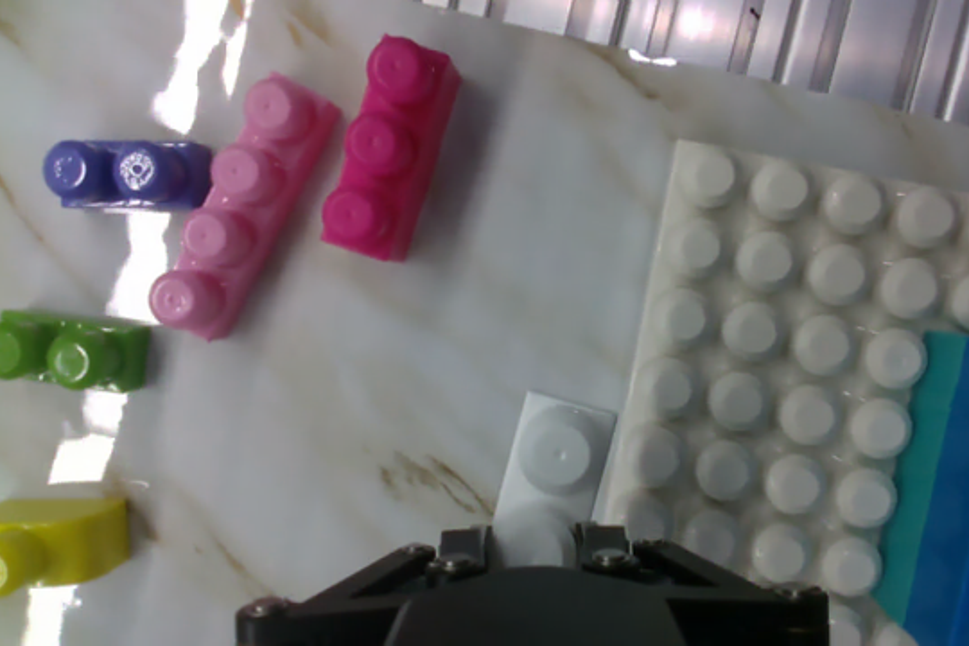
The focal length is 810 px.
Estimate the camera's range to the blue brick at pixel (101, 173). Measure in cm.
roughly 36.1 cm
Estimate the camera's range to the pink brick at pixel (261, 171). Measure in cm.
roughly 35.7 cm
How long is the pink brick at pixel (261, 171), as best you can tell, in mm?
roughly 120 mm
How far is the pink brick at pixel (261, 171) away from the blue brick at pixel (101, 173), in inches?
roughly 2.8 in
